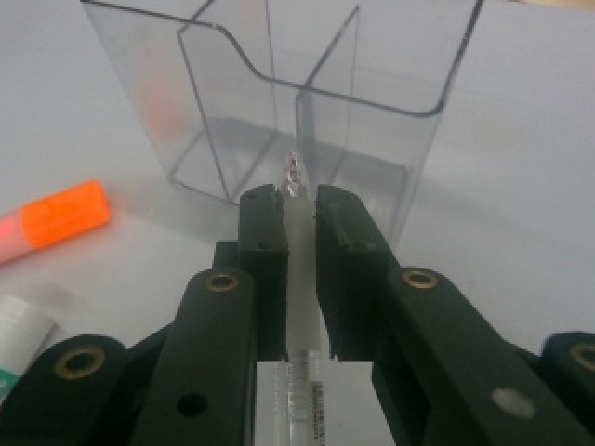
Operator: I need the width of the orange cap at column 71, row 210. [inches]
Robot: about 0.9 inches
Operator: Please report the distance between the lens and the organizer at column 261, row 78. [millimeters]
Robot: about 129 millimeters
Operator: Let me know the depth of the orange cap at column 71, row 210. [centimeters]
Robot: about 19.8 centimeters
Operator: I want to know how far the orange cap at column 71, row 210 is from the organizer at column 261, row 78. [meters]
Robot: about 0.124 meters
